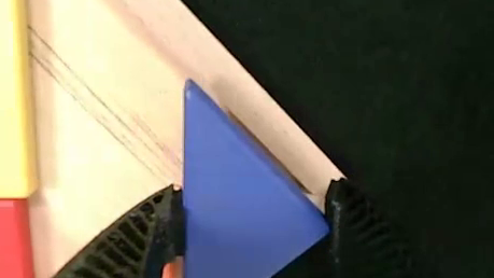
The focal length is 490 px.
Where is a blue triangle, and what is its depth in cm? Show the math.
Position in the image: (252, 222)
Edges: (184, 209), (316, 209)
Span in the image = 316 − 184 = 132 px
Real span ≈ 3.3 cm
Distance = focal length × real span / span in the image = 490 × 3.3 / 132 = 12.2 cm
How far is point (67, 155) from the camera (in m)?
0.127
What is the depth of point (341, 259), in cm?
10.1
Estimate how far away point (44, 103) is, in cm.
12.3
